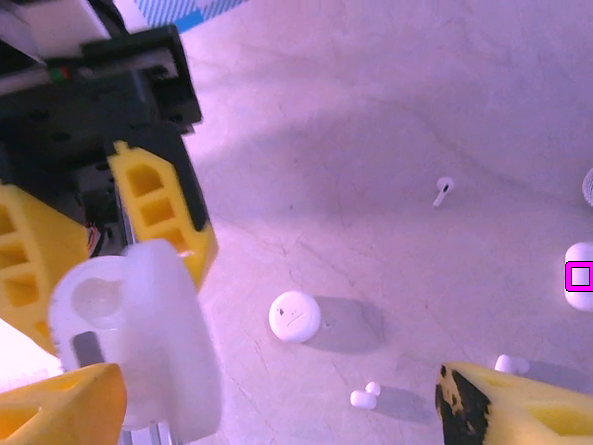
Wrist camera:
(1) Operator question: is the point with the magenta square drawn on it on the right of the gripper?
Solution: yep
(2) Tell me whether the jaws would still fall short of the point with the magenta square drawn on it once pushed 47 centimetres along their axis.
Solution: nope
